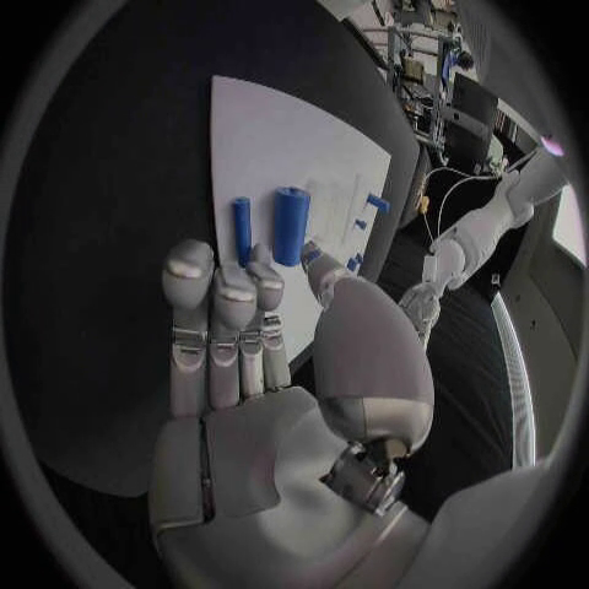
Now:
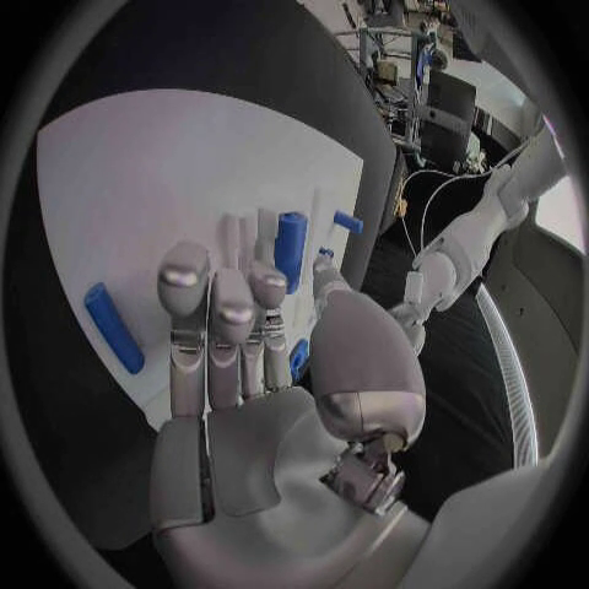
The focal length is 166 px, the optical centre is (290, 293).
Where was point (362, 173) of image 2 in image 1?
[389, 166]
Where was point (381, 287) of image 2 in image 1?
[398, 279]
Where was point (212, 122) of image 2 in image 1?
[308, 119]
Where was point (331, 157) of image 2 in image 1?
[368, 151]
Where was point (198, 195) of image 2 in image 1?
[296, 162]
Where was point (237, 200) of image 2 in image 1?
[314, 171]
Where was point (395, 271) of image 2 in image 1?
[413, 266]
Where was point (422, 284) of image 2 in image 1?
[437, 265]
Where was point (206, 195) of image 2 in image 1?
[300, 163]
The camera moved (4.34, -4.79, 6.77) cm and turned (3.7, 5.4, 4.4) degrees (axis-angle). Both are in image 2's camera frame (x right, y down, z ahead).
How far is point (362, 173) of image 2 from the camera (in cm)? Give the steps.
Match in image 1: (389, 166)
Lens distortion: too large to triangulate
Depth ≈ 28.2 cm
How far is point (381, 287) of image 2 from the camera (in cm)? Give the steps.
Match in image 1: (398, 279)
Lens distortion: too large to triangulate
Depth ≈ 146.6 cm
